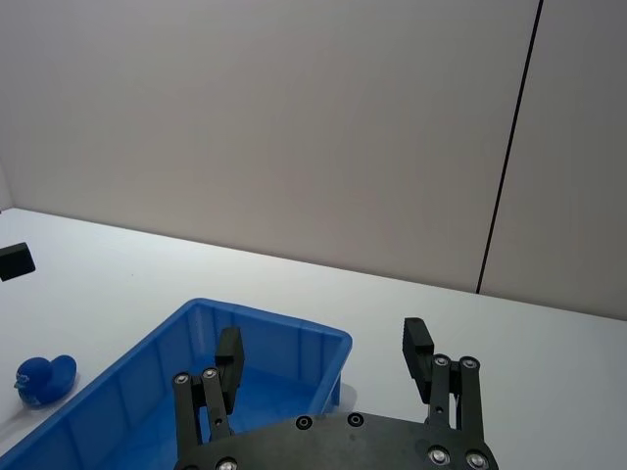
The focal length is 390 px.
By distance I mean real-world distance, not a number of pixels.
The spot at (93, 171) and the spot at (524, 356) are 78.1cm apart.
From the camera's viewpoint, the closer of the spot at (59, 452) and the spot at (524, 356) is the spot at (59, 452).
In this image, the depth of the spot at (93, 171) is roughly 74.5cm.
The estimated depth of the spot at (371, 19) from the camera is 48.9cm.
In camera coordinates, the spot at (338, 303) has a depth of 53.5cm.
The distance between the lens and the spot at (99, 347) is 44.6cm.
